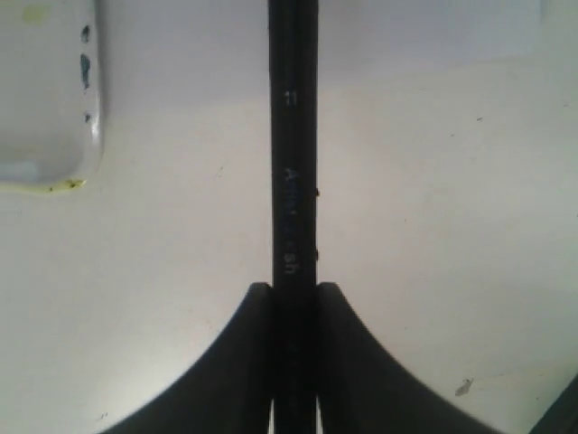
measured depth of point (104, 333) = 26 centimeters
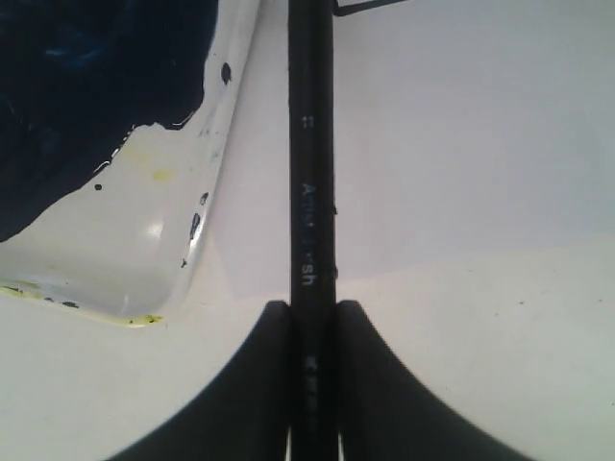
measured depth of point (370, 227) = 22 centimeters
